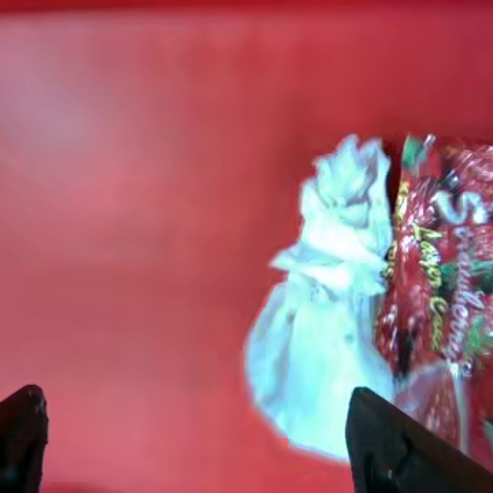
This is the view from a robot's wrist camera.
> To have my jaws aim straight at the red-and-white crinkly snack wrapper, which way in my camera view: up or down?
up
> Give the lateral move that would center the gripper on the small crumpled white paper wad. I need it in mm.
right 33
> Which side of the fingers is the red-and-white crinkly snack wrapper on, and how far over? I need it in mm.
right 76
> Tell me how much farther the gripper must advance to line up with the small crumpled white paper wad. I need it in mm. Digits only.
22
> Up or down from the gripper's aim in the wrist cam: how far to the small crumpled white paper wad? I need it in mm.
up 5
